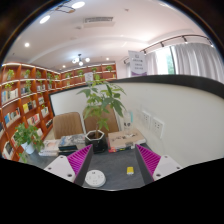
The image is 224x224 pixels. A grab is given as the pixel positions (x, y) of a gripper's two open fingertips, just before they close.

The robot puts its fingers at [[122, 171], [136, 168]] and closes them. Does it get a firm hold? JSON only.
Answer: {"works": true}

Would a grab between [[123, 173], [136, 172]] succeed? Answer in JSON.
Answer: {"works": true}

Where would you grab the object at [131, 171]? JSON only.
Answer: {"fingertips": [[124, 171], [135, 171]]}

